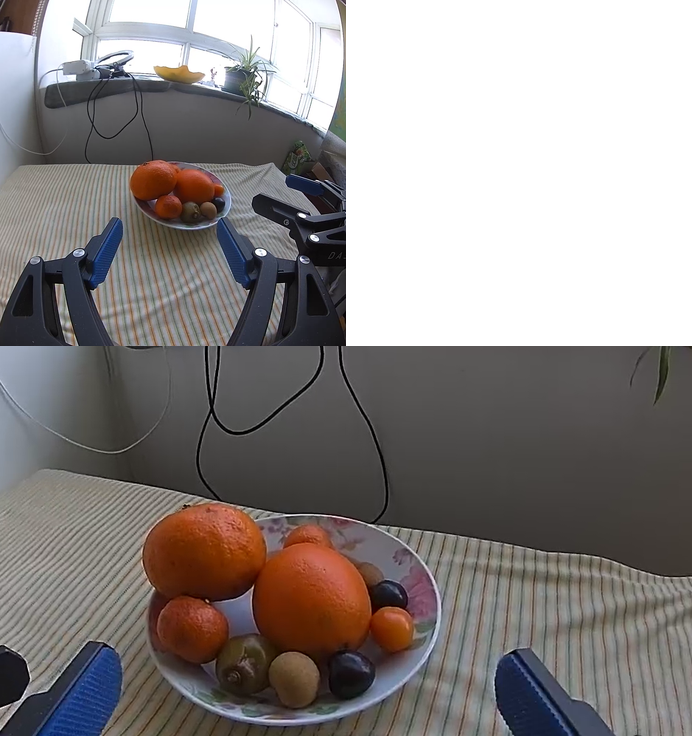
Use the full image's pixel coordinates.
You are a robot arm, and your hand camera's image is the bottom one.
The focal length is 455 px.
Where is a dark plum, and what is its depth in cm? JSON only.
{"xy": [351, 673], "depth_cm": 21.0}
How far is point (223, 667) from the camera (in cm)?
21.9
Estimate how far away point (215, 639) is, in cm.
22.9
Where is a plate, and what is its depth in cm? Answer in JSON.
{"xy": [420, 645], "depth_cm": 23.4}
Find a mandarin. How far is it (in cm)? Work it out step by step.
Location: (193, 628)
Edge pixels: (158, 612), (222, 647)
Size in the image = √((222 − 158)² + (647 − 612)²) = 73 px
True size ≈ 3.9 cm
Distance = focal length × true size ÷ size in the image = 455 × 3.9 ÷ 73 = 24.3 cm
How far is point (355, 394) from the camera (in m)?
0.518
